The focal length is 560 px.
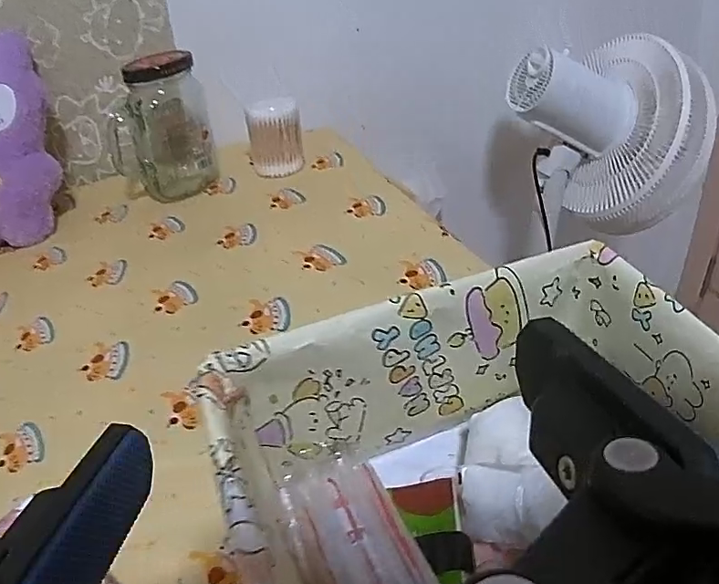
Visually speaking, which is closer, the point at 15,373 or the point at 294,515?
the point at 294,515

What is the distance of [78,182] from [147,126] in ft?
0.554

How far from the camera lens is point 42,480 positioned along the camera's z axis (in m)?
0.276

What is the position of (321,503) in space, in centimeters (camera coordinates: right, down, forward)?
(-1.5, 8.0, 20.2)

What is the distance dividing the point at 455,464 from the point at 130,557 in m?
0.169

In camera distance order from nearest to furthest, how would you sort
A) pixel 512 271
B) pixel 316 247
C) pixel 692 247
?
pixel 512 271, pixel 316 247, pixel 692 247

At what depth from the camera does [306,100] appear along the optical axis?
26.57 inches

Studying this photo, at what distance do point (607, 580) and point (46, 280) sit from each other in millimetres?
498

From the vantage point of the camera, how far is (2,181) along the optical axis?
45.8 centimetres

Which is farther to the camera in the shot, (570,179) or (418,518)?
(570,179)

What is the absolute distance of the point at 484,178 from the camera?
864 mm

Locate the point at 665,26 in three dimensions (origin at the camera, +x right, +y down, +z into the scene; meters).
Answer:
(0.568, -0.490, 0.848)

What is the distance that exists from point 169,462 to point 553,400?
0.834ft

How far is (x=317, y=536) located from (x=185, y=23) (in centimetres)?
56.8

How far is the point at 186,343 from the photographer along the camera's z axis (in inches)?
14.51

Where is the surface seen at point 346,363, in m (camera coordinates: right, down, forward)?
(-0.005, 0.029, 0.226)

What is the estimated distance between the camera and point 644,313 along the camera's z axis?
8.95 inches

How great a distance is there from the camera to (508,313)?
0.248m

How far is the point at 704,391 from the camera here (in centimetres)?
19.9

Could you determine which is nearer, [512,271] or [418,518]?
[418,518]

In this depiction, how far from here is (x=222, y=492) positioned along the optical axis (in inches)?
6.28

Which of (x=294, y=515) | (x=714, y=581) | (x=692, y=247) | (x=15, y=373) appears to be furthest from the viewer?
(x=692, y=247)

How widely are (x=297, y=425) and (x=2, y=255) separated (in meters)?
0.434
